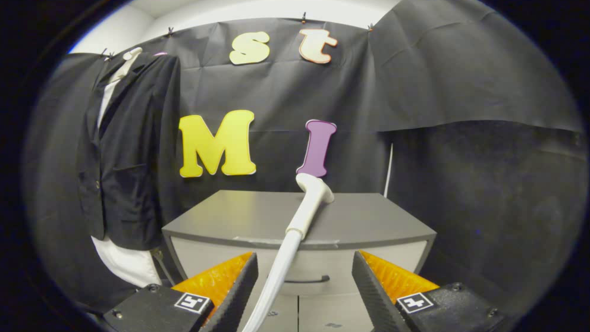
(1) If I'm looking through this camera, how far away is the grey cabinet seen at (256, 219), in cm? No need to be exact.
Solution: 40 centimeters
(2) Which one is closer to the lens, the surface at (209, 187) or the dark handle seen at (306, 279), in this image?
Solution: the dark handle seen at (306, 279)
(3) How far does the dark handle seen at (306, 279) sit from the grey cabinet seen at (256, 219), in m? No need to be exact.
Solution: 0.19 meters
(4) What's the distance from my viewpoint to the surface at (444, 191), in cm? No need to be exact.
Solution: 52 centimeters
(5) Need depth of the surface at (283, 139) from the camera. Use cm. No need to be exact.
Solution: 89 centimeters
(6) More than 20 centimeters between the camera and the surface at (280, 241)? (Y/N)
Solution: Y
